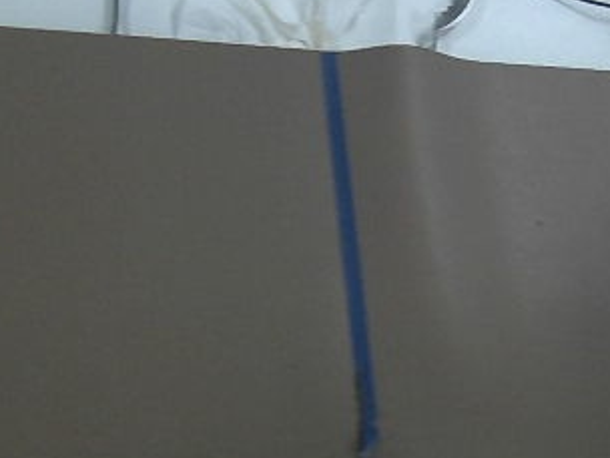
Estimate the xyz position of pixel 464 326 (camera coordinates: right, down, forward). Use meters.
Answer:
(0.087, 0.053, 0.505)

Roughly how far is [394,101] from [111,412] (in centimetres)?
24.4

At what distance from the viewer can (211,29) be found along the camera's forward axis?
675 millimetres

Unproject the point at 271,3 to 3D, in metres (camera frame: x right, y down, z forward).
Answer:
(-0.023, -0.165, 0.698)

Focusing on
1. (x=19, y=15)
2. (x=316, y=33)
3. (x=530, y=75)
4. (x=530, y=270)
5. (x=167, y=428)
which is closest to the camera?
(x=167, y=428)

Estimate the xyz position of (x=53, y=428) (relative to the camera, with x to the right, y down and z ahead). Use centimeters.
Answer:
(-11.3, 9.0, 43.9)

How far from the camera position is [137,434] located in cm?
44.5

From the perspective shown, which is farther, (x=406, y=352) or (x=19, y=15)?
(x=19, y=15)

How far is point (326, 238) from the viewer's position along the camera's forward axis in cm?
51.1

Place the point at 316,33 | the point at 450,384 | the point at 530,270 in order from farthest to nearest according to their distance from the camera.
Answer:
the point at 316,33 > the point at 530,270 > the point at 450,384

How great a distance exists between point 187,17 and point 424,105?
20.4 centimetres

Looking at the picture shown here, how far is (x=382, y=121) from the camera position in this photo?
55.3cm

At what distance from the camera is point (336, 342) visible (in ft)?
1.59

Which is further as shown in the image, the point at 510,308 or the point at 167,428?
the point at 510,308

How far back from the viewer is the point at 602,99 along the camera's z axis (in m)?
0.60

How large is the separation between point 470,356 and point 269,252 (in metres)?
0.12

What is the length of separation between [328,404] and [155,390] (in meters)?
0.08

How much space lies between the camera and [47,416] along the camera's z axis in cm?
44.1

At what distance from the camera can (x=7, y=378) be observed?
1.460 ft

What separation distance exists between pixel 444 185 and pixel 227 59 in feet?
0.47

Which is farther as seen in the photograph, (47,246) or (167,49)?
(167,49)

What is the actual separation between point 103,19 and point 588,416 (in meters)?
0.42

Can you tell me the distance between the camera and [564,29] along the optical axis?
2.523 feet
